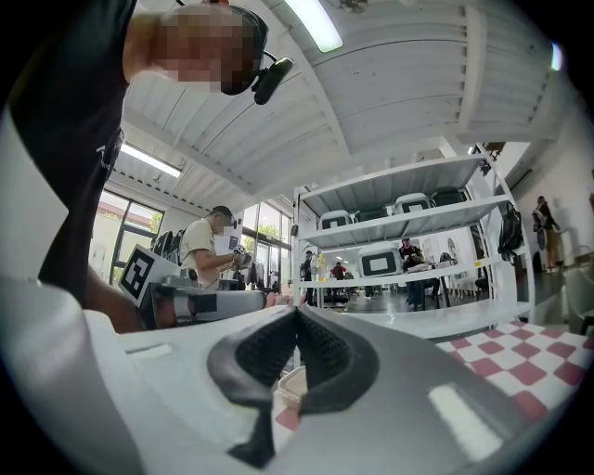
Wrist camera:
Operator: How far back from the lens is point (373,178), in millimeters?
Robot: roughly 1165 mm
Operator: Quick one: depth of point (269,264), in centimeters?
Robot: roughly 640.6 cm
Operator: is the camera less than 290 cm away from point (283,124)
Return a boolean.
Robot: true
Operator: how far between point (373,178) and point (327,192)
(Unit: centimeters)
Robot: roughly 47.6 cm
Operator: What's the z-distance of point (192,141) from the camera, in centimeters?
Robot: roughly 173.5 cm
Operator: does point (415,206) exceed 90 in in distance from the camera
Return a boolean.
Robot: false
